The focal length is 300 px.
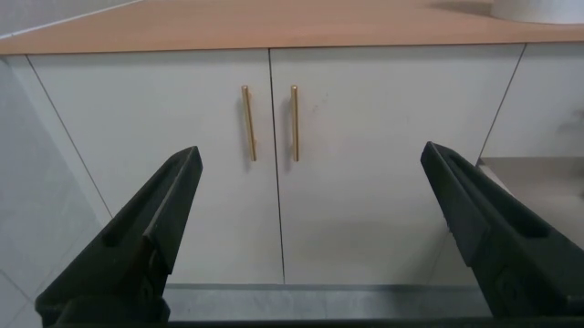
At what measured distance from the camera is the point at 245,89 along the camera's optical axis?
16.98 inches

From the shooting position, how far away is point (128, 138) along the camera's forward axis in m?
0.51

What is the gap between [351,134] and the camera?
0.50 metres

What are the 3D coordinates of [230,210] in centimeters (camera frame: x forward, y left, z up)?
(61.4, 12.7, -9.0)

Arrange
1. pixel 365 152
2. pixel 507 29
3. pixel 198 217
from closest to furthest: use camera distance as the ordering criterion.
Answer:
1. pixel 507 29
2. pixel 365 152
3. pixel 198 217

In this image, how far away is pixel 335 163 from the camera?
540mm

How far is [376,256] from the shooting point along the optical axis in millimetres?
708

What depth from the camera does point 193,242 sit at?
2.229 feet

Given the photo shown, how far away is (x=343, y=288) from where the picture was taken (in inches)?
32.52

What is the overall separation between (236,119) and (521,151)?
19.72 inches

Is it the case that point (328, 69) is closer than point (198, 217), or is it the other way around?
point (328, 69)

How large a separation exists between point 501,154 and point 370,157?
0.763 feet

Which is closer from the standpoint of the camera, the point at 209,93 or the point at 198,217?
the point at 209,93

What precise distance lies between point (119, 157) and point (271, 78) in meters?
0.32

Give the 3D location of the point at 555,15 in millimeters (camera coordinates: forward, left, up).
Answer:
(407, -364, 208)

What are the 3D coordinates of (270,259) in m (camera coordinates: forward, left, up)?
(0.718, 0.051, -0.225)

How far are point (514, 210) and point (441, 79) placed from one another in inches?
16.48

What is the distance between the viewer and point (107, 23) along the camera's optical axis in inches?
20.54

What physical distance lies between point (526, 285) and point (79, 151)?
2.094 ft

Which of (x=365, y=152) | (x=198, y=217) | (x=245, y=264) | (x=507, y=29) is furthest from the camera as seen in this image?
(x=245, y=264)

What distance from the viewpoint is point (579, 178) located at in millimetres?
557

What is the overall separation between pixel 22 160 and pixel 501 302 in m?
0.63
